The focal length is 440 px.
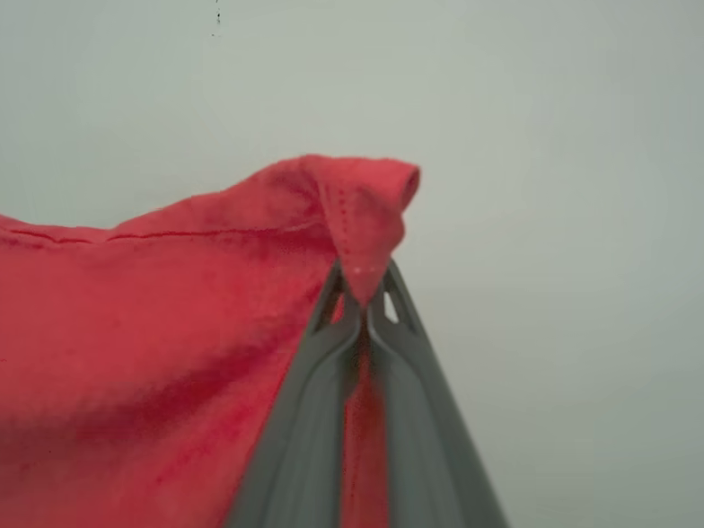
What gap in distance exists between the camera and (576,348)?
16.30 inches

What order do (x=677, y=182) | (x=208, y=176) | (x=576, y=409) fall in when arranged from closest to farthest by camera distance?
(x=677, y=182) < (x=576, y=409) < (x=208, y=176)

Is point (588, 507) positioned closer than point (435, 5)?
No

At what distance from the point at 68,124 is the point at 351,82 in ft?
1.328

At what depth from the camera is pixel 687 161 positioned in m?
0.352

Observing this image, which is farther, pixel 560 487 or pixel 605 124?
pixel 560 487

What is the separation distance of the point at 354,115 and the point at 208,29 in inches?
7.68

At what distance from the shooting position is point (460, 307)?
0.447 metres

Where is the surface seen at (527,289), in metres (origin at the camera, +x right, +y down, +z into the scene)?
(0.166, 0.024, 0.416)

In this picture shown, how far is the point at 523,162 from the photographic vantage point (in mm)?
389

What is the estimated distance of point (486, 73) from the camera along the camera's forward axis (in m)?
0.386

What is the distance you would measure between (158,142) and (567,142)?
0.455 metres

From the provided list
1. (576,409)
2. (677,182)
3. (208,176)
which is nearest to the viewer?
(677,182)

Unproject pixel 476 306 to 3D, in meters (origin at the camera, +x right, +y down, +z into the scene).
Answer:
(0.124, 0.042, 0.440)

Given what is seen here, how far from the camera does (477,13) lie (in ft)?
1.251

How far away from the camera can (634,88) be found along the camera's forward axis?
1.184ft

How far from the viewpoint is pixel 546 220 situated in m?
0.393

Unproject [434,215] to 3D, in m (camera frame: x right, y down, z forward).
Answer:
(0.081, -0.048, 0.432)

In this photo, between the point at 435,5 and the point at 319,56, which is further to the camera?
the point at 319,56

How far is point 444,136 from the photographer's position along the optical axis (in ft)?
1.342

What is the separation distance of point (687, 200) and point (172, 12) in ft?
1.794

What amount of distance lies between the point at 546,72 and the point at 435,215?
161 mm

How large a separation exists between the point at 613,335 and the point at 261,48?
447mm
